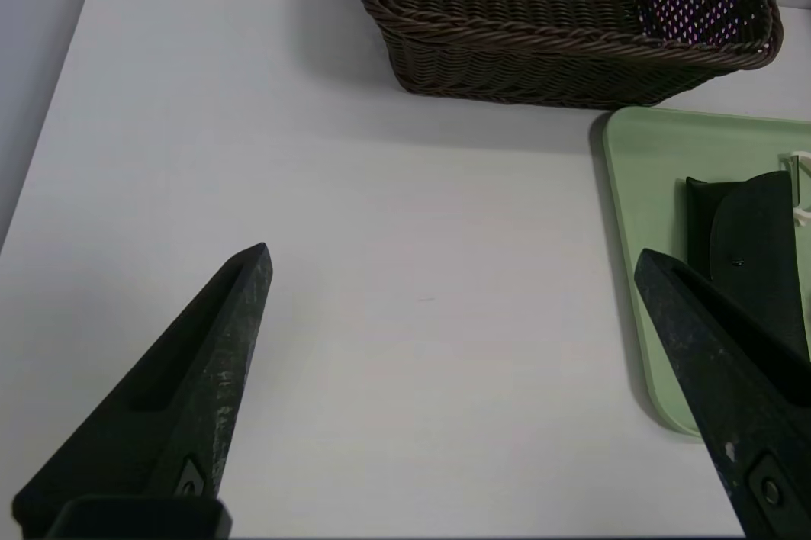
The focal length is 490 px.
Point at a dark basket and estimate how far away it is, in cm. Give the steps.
Pixel: (585, 53)
Edge pixels: (389, 54), (776, 54)
Apparent size = 776 - 389 = 387 px
Real size: about 26.5 cm
Depth = focal length * real size / apparent size = 490 * 26.5 / 387 = 33.6 cm
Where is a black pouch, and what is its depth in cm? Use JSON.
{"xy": [741, 249], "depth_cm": 34.2}
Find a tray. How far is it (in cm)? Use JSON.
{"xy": [667, 145], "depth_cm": 41.3}
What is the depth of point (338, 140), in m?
0.376
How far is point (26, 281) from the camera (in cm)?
30.7
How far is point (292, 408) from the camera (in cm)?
29.9
